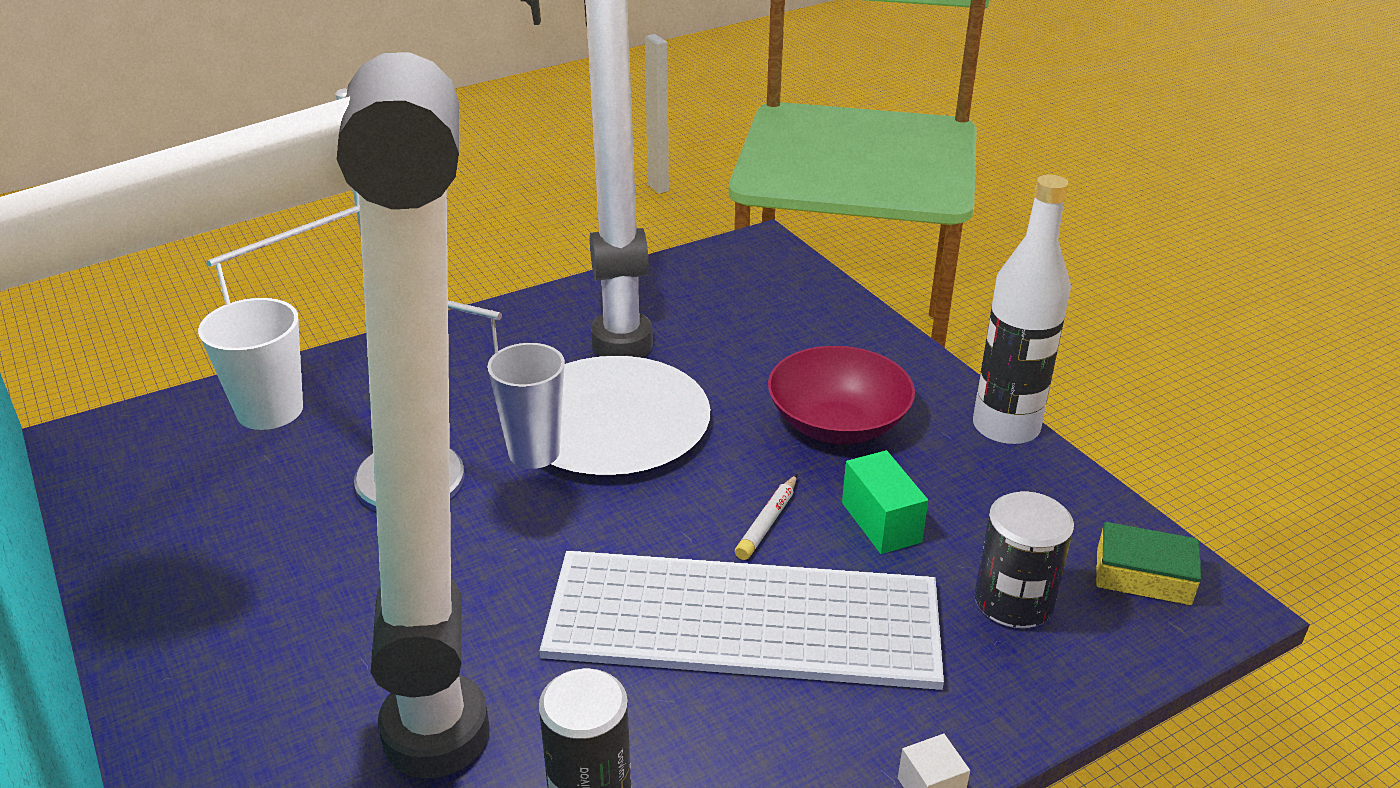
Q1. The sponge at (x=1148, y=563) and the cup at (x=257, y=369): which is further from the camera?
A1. the sponge

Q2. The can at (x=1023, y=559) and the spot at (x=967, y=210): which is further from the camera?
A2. the spot at (x=967, y=210)

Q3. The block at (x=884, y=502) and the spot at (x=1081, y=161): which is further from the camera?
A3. the spot at (x=1081, y=161)

